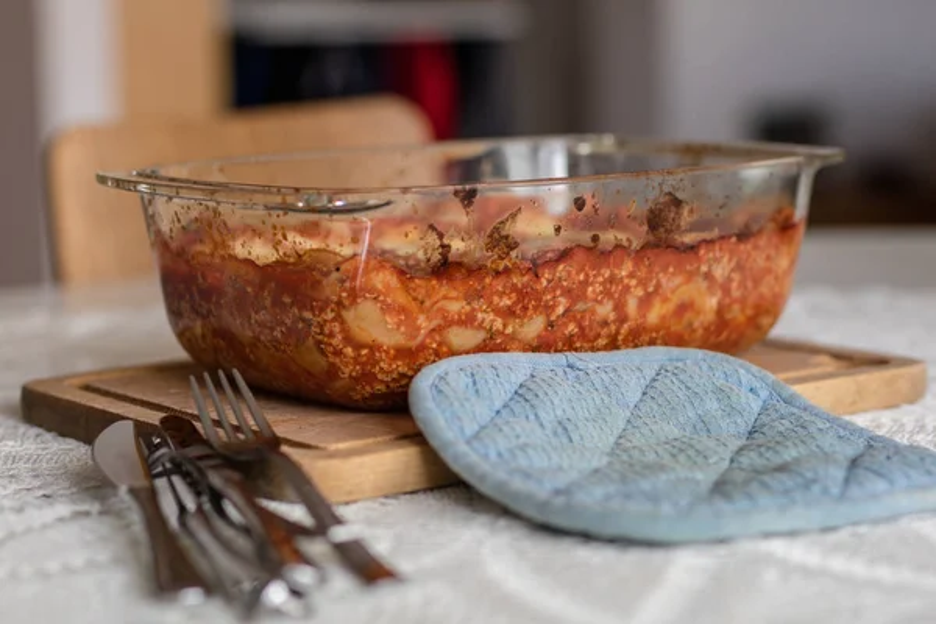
Judging from the image, how far is the knife at x=144, y=495 from the glass baking dish at x=473, y=253?
20.4 centimeters
Where along the depth axis is the knife at x=144, y=495, counting from the camera?
79.9 centimeters
